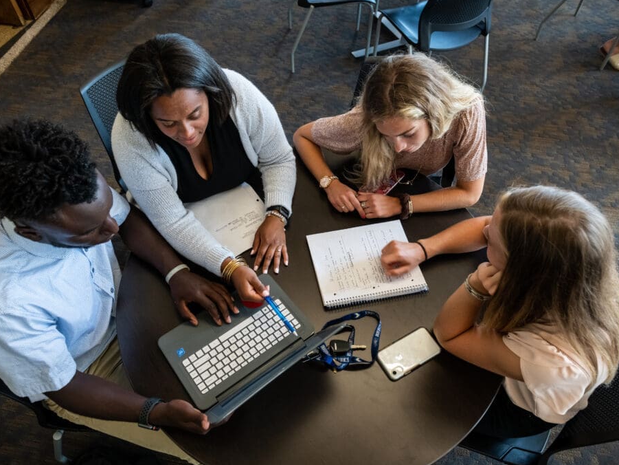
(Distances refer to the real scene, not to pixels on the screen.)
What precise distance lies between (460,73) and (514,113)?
47cm

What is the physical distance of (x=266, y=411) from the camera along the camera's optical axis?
40.3 inches

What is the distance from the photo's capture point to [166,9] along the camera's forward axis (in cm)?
340

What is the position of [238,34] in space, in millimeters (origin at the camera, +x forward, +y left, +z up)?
(3228, 501, 1401)

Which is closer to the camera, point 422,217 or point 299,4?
point 422,217

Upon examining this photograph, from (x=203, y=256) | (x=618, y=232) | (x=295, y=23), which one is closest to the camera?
(x=203, y=256)

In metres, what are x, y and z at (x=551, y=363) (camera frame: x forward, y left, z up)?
(0.94, -0.49, -0.27)

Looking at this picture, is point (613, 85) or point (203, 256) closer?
point (203, 256)

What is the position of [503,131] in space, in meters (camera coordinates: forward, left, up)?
(2.69, -1.13, 0.59)

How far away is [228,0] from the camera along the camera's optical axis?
3479 mm

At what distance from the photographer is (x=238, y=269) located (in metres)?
1.19

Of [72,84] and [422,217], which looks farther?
[72,84]

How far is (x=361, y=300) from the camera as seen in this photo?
118 centimetres

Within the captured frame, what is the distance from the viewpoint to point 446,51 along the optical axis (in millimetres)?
3096

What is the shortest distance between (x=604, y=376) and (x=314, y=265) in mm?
703

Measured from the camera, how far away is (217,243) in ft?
4.13

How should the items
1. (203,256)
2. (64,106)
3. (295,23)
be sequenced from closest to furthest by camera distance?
(203,256) → (64,106) → (295,23)

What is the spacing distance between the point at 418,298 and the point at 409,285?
0.14 ft

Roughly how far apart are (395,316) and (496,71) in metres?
2.45

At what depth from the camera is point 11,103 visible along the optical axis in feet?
9.17

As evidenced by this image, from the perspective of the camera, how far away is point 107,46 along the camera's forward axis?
3.15 meters

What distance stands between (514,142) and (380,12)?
3.46 feet

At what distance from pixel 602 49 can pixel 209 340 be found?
132 inches
